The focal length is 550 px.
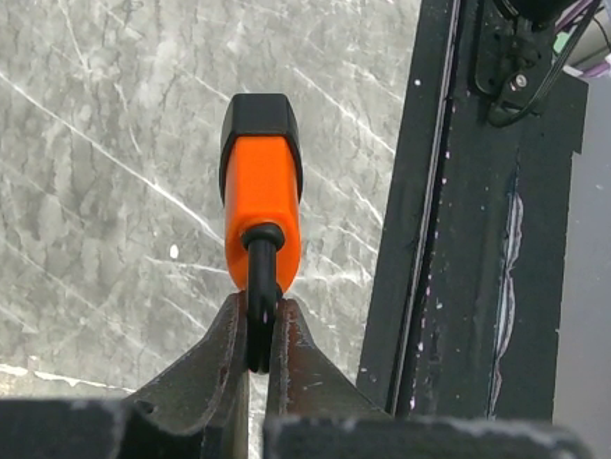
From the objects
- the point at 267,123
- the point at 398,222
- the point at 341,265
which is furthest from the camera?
the point at 398,222

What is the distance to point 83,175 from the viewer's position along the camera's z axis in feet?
1.04

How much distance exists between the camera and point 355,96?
391 mm

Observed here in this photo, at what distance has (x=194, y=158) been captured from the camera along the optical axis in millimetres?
343

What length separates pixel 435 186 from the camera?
1.330 ft

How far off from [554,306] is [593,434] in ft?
0.33

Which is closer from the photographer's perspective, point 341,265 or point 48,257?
point 48,257

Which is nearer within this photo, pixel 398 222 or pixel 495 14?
pixel 398 222

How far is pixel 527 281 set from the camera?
0.41 m

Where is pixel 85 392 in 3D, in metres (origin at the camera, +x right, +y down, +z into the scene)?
(-0.123, 0.091, 0.298)

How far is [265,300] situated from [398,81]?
0.32 meters

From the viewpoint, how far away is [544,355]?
404mm

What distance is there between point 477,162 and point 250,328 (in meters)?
0.34

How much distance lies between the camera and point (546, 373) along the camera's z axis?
402 mm

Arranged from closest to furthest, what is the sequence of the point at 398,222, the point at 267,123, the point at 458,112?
the point at 267,123
the point at 398,222
the point at 458,112

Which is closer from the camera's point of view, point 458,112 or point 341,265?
point 341,265

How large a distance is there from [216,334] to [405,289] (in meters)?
0.29

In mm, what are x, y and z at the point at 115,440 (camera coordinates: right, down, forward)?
(-13, 14, 37)

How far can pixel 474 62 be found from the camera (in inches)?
16.69

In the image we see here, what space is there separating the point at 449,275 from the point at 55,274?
25.9 centimetres

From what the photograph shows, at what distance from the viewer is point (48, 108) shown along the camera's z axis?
0.32 meters

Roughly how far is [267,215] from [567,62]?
0.42m

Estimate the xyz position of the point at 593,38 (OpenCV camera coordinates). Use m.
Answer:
(0.244, -0.162, 0.471)
